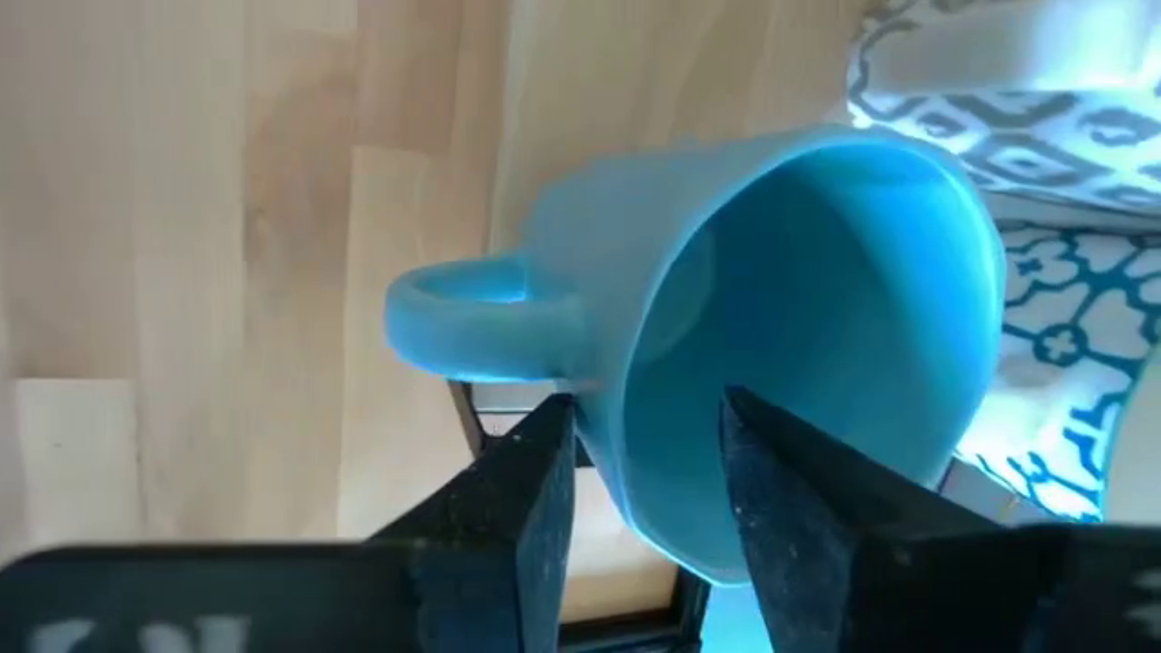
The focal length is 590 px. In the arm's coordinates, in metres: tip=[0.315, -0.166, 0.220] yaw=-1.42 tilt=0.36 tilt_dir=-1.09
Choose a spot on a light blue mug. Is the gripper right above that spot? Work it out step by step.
Light blue mug: at (811, 296)
Spot straight below the gripper: (453, 262)
Error right in the image: about 0.062 m
Error up in the image: about 0.015 m, ignoring height (the point only appears below the landing spot because of the viewpoint)
Image right, in the arm's axes = (cos(yaw), sin(yaw)) = (cos(-1.42), sin(-1.42)) = (0.150, -0.989)
Image up, in the arm's axes = (-sin(yaw), cos(yaw)) = (0.989, 0.150)
Move = error right * image right + error up * image up = 0.062 * (0.150, -0.989) + 0.015 * (0.989, 0.150) = (0.024, -0.059) m
Target = tip + move = (0.315, -0.166) + (0.024, -0.059) = (0.339, -0.225) m
Length of the move = sqrt(0.024^2 + (-0.059)^2) = 0.064 m
Lined up (within 0.02 m)? 0.064 >= 0.02, so no
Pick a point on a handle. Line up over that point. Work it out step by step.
Handle: at (474, 332)
Spot straight below the gripper: (453, 262)
Error right in the image: about -0.027 m, ignoring height (the point only appears right of the landing spot because of the viewpoint)
Error up in the image: about 0.017 m, ignoring height (the point only appears below the landing spot because of the viewpoint)
Image right, in the arm's axes = (cos(yaw), sin(yaw)) = (cos(-1.42), sin(-1.42)) = (0.150, -0.989)
Image up, in the arm's axes = (-sin(yaw), cos(yaw)) = (0.989, 0.150)
Move = error right * image right + error up * image up = -0.027 * (0.150, -0.989) + 0.017 * (0.989, 0.150) = (0.013, 0.029) m
Target = tip + move = (0.315, -0.166) + (0.013, 0.029) = (0.328, -0.137) m
Length of the move = sqrt(0.013^2 + 0.029^2) = 0.032 m
Lined up to begin with (within 0.02 m)? 0.032 >= 0.02, so no
